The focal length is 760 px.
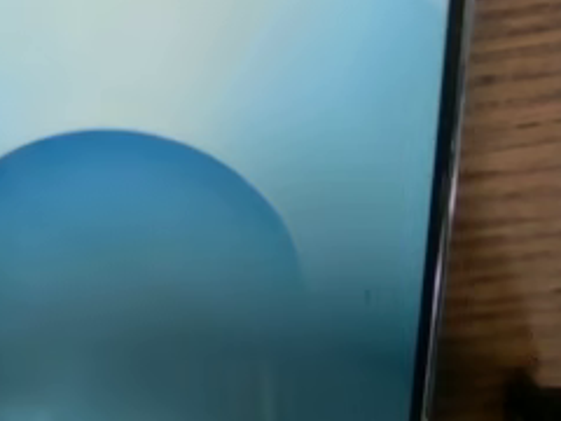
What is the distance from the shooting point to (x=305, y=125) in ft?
0.264

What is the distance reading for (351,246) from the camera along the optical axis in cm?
8.8

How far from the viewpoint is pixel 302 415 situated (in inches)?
3.82

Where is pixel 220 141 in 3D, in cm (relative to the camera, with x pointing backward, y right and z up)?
(-8.0, -0.6, 0.7)

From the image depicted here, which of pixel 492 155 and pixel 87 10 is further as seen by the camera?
pixel 492 155

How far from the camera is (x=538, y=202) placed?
0.314 feet

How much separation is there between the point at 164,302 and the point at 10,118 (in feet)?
0.090

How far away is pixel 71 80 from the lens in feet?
0.245

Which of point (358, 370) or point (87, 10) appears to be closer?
point (87, 10)

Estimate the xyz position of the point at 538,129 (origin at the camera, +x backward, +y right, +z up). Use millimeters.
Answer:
(-92, 29, 9)

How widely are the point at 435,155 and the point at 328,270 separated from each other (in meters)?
0.017

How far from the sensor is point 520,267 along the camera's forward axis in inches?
3.92

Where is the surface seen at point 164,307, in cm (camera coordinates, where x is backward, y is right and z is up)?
(-8.7, -1.3, -1.1)

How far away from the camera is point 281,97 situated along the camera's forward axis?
7.9 cm

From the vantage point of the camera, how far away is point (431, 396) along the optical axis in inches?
3.96

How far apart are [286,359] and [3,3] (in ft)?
0.170

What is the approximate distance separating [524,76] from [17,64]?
56 millimetres

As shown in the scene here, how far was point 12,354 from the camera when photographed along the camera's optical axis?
0.287 ft

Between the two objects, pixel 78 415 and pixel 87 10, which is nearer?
pixel 87 10

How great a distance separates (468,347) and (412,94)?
1.53 inches

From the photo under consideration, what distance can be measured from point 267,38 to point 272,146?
0.012 meters
